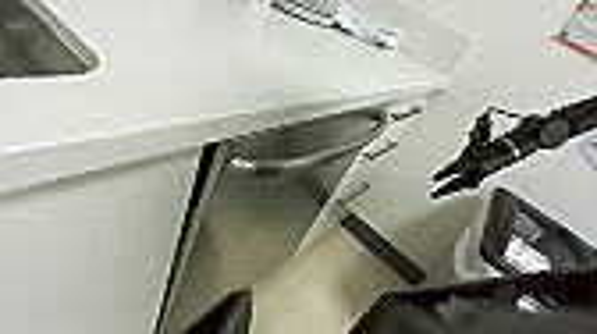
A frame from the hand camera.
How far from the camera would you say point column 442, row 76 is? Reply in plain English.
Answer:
That's 1240 mm.
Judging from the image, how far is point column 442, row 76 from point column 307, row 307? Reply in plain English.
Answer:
Looks like 1052 mm.
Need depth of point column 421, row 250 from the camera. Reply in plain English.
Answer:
It's about 1516 mm away.
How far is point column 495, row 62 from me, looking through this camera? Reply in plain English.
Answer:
Somewhere near 1155 mm.
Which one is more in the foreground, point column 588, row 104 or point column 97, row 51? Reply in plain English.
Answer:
Point column 97, row 51 is nearer.
